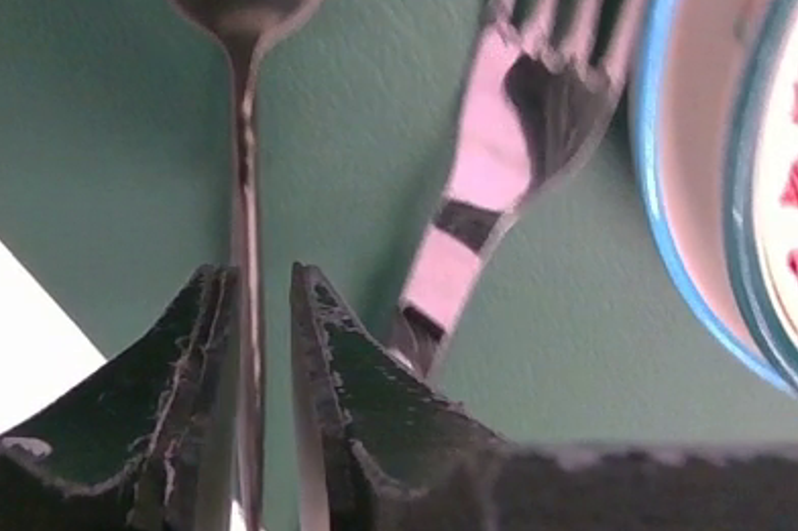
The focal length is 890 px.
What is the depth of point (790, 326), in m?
0.151
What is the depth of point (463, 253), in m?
0.178
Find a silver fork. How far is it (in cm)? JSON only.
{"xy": [544, 86], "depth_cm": 15.3}
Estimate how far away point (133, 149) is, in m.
0.169
